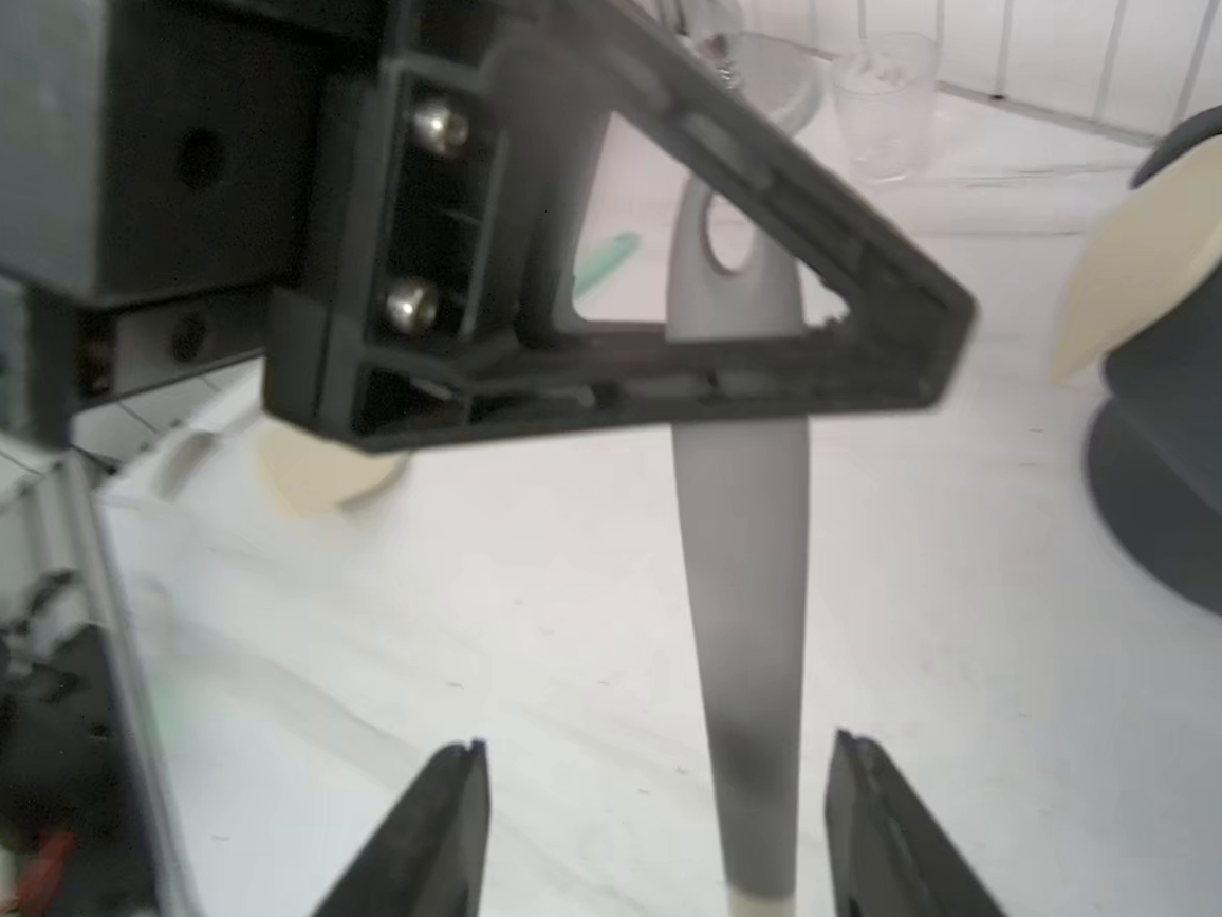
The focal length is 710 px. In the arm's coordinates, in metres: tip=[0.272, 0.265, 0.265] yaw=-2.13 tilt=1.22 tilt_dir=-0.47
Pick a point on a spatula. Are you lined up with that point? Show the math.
Spatula: pixel (737, 532)
Where the gripper would land if lowered vertically: (703, 844)
Offset right in the picture: about 0.013 m
Offset up in the picture: about 0.030 m
Picture right, in the arm's axes = (cos(yaw), sin(yaw)) = (cos(-2.13), sin(-2.13)) = (-0.531, -0.848)
Picture up, in the arm's axes = (-sin(yaw), cos(yaw)) = (0.848, -0.531)
Move = offset right * picture right + offset up * picture up = 0.013 * (-0.531, -0.848) + 0.030 * (0.848, -0.531) = (0.019, -0.027) m
Goal = tip + move = (0.272, 0.265) + (0.019, -0.027) = (0.291, 0.238) m
Length of the move = sqrt(0.019^2 + (-0.027)^2) = 0.033 m
Lined up (within 0.02 m)? 0.033 >= 0.02, so no
